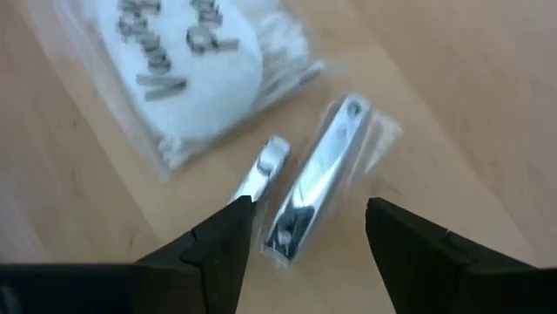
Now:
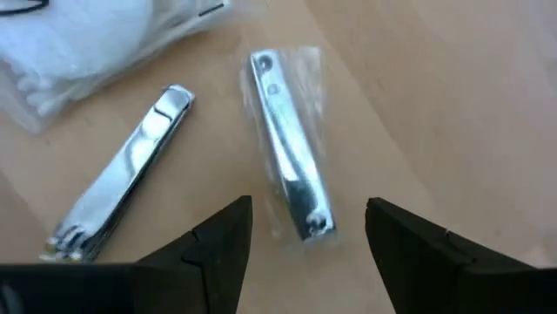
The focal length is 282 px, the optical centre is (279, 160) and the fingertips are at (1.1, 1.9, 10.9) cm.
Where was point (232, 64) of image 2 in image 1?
[322, 116]
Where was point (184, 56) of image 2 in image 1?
[281, 111]
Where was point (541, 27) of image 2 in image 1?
out of view
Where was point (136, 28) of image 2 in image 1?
[248, 96]
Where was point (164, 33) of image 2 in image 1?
[268, 96]
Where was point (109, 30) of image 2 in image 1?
[227, 100]
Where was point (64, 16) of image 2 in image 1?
[196, 93]
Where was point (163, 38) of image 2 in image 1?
[267, 100]
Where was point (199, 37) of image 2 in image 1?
[295, 96]
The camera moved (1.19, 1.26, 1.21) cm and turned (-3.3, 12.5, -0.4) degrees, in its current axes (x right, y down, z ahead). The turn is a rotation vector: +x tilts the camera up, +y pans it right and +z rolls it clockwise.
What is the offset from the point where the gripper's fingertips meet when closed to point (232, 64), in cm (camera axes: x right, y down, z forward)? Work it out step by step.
Same point in image 1: (322, 116)
Lens distortion: small
Without the rotation = (322, 116) rotated by (3.3, -12.5, 0.4) degrees = (261, 100)
Disparity in y = 100 - 64 = 36 px
Pixels from centre = 100 - 160 = -60 px
Depth = (focal length * move down - pixels from centre * move ahead) / disparity = (282 * 1.26 - (-60) * 1.21) / 36 = (355.32 - (-72.6)) / 36 = 427.92 / 36 = 11.9 cm
Right of the camera = (x - centre x) * depth / focal length = (232 - 279) * 11.9 / 282 = -2.0 cm
Down from the camera = (y - centre y) * depth / focal length = (64 - 160) * 11.9 / 282 = -4.1 cm
From the fingertips = (right, down, depth) - fingertips = (-2.0, -4.1, 11.9) - (1.1, 1.9, 10.9) = (-3.1, -6.0, 1.0) cm
Between the fingers? no
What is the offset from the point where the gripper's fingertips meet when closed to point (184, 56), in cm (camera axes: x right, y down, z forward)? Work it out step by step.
Same point in image 1: (281, 111)
Lens distortion: small
Without the rotation = (281, 111) rotated by (3.3, -12.5, 0.4) degrees = (219, 92)
Disparity in y = 92 - 56 = 36 px
Pixels from centre = 92 - 160 = -68 px
Depth = (focal length * move down - pixels from centre * move ahead) / disparity = (282 * 1.26 - (-68) * 1.21) / 36 = (355.32 - (-82.28)) / 36 = 437.6 / 36 = 12.2 cm
Right of the camera = (x - centre x) * depth / focal length = (184 - 279) * 12.2 / 282 = -4.1 cm
Down from the camera = (y - centre y) * depth / focal length = (56 - 160) * 12.2 / 282 = -4.5 cm
From the fingertips = (right, down, depth) - fingertips = (-4.1, -4.5, 12.2) - (1.1, 1.9, 10.9) = (-5.2, -6.4, 1.3) cm
Between the fingers? no
